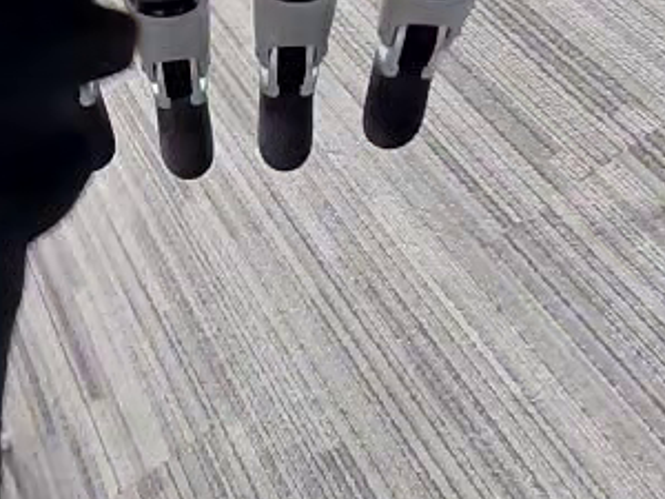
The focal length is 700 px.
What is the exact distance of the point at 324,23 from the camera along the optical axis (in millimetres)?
158

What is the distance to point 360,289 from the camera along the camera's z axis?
721 millimetres

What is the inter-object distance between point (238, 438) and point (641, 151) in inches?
17.97

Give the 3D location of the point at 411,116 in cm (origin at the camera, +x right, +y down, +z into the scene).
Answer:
(1.8, -3.3, 18.3)

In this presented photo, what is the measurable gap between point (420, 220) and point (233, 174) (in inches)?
8.81

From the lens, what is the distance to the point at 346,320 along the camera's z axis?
0.711 m

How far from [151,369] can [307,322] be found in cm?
18.6

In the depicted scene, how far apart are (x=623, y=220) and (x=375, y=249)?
21.4cm

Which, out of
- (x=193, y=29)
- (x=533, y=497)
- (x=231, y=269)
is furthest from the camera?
(x=231, y=269)

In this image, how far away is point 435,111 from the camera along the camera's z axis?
2.522ft

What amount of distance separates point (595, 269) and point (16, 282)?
65.8cm

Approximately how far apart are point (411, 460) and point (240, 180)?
0.361 meters

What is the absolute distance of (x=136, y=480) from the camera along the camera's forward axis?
71.4cm

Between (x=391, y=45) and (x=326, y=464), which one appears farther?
(x=326, y=464)

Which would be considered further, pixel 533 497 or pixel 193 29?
pixel 533 497

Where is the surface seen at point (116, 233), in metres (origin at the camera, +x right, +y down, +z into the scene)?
(-0.268, -0.021, 0.841)

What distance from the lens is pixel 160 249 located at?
2.665 feet

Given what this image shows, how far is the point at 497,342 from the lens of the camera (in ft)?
2.198

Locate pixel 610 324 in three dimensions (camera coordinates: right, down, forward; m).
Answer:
(0.227, 0.064, 0.652)

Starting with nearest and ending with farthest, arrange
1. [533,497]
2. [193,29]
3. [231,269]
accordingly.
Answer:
[193,29]
[533,497]
[231,269]

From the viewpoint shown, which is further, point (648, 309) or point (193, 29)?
point (648, 309)

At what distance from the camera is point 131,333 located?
781 mm

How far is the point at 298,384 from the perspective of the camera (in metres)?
0.700
